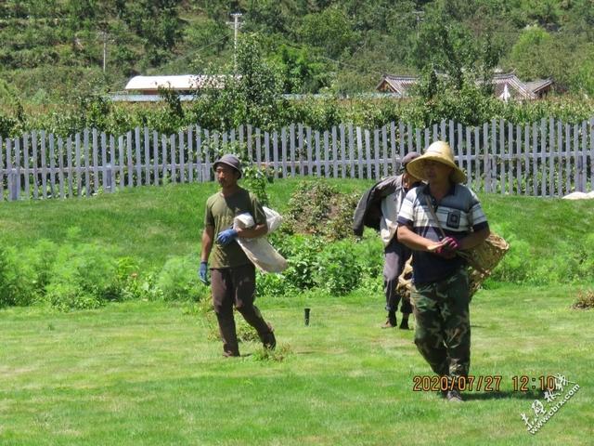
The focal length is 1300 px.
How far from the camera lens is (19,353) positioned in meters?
12.6

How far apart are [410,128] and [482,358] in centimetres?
1524

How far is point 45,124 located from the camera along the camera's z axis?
3041 centimetres

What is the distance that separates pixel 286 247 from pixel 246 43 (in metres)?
13.1

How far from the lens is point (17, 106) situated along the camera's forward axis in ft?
105

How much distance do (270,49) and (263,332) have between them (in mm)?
55277

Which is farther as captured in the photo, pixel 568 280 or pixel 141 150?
pixel 141 150

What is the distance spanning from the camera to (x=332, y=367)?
10867mm

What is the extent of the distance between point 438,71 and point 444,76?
20130mm

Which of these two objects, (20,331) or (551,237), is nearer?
(20,331)

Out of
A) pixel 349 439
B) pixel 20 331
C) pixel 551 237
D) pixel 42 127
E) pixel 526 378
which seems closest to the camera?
pixel 349 439

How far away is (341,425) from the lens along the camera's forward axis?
8.34m

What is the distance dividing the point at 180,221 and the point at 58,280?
19.7ft

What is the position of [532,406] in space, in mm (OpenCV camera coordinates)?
(1561, 1216, 8609)

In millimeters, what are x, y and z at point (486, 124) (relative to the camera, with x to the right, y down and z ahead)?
(3893, -2028, 26625)

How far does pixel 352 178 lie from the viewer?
2578cm

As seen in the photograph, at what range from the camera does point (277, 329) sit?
46.0 ft

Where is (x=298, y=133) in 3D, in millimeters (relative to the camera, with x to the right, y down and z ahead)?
(28, -1821, 26391)

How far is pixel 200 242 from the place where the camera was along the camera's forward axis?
22.4 metres

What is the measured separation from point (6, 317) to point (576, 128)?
14.9 meters

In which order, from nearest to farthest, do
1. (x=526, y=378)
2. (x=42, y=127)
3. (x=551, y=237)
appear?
1. (x=526, y=378)
2. (x=551, y=237)
3. (x=42, y=127)

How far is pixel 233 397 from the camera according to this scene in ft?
31.1

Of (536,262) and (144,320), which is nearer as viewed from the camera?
(144,320)
